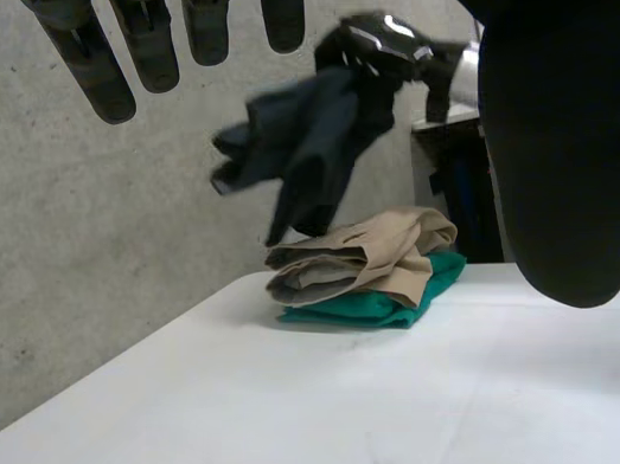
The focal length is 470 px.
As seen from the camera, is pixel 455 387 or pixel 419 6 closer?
pixel 455 387

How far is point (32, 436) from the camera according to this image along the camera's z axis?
548mm

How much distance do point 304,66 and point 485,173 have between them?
86.6 centimetres

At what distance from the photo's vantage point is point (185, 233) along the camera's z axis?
84.9 cm

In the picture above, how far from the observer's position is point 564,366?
0.422 m

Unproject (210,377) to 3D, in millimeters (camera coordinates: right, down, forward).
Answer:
(-123, 179, 571)

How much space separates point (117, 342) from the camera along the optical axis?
2.387 ft

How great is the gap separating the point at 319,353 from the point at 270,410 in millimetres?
106

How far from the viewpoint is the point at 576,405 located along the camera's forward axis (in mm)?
373

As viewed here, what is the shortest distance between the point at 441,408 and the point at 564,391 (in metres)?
0.102

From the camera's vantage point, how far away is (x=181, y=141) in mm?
855

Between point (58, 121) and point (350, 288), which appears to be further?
point (58, 121)

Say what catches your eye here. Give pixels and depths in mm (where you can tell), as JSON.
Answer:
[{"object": "dark navy garment", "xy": [304, 153]}, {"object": "folded beige garment", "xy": [356, 255], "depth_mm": 553}]

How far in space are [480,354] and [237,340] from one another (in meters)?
0.330

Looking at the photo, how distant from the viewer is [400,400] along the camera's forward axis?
0.434 meters

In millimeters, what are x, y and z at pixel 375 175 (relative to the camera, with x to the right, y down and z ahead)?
(202, -176, 1454)

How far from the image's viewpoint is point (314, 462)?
1.266ft

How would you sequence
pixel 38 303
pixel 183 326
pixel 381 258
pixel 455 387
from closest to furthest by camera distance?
1. pixel 455 387
2. pixel 381 258
3. pixel 38 303
4. pixel 183 326
